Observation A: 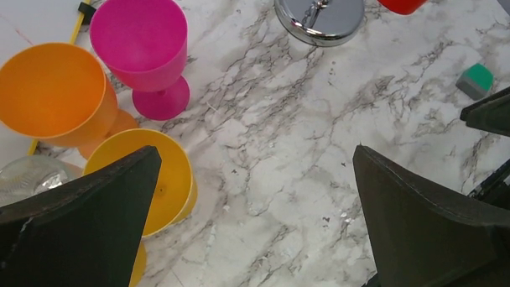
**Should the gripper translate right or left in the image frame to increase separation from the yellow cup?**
Right

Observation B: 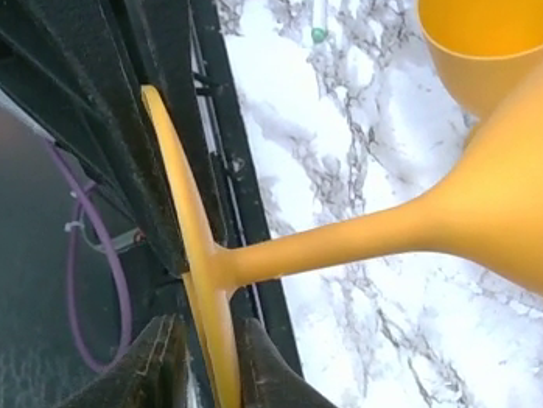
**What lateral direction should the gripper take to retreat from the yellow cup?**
Left

